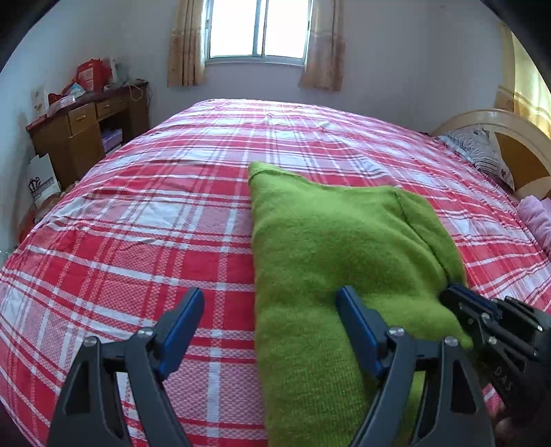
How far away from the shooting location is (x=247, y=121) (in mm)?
567

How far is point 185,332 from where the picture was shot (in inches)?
3.28

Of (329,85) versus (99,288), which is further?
(329,85)

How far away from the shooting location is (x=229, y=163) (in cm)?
32.4

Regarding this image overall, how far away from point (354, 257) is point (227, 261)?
0.100 meters

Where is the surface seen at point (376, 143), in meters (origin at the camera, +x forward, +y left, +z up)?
(0.554, -0.336, 0.282)

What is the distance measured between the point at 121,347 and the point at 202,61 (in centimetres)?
216.2

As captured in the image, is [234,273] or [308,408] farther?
[234,273]

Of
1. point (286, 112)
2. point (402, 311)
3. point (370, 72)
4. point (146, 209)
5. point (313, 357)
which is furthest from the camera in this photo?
point (370, 72)

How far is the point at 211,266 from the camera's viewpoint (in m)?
0.167

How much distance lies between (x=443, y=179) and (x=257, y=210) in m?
0.557

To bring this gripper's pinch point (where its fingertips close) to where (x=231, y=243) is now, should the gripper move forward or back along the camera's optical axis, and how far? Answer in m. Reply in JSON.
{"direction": "forward", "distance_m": 0.059}

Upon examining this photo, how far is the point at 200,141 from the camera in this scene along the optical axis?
0.401 m

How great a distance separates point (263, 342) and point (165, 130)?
0.602 metres

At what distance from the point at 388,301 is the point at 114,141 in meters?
1.966

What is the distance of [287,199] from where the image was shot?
0.602ft

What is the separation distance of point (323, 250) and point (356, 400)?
0.096m

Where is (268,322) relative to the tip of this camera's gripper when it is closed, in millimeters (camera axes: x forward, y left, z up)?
(-23, 0, -14)

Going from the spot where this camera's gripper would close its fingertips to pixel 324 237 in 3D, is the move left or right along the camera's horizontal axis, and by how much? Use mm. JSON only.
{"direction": "right", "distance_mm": 39}

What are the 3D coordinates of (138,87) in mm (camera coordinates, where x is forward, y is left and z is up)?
(1324, 1224, 1372)

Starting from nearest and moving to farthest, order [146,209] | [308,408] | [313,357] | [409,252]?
[308,408] → [313,357] → [409,252] → [146,209]

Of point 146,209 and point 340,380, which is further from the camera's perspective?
point 146,209

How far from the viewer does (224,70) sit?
1.510 meters

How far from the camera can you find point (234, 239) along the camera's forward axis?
194mm

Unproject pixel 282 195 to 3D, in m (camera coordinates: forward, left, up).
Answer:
(0.190, -0.012, 0.035)

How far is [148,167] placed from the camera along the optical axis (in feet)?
0.986

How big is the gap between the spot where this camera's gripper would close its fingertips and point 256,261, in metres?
0.026
